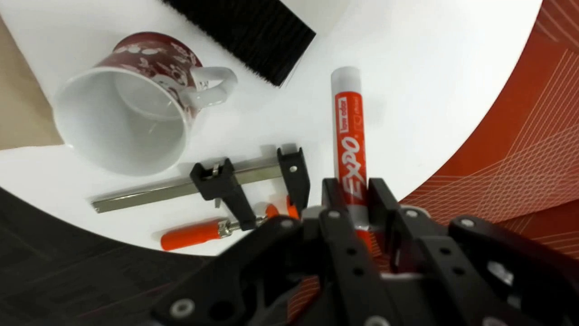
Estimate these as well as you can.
Comparing the cup at column 127, row 105 with the black-bristled brush at column 254, row 26, the nearer to the camera is the black-bristled brush.
